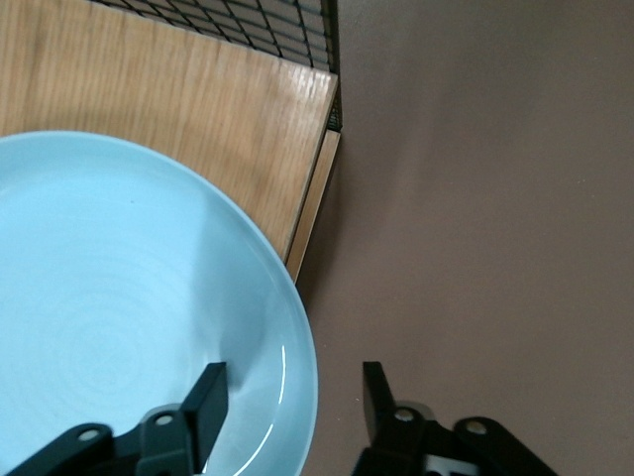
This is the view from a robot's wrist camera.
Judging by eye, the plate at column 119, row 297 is 0.15 m from the camera.
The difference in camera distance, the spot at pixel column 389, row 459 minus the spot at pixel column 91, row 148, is -0.04 m.
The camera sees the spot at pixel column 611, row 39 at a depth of 0.28 m.
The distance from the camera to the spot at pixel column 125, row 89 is 0.15 m.
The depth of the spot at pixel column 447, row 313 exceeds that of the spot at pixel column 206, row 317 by 0.17 m.
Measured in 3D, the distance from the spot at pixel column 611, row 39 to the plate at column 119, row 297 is 0.37 m.
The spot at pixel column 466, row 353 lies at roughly 0.32 m from the camera.
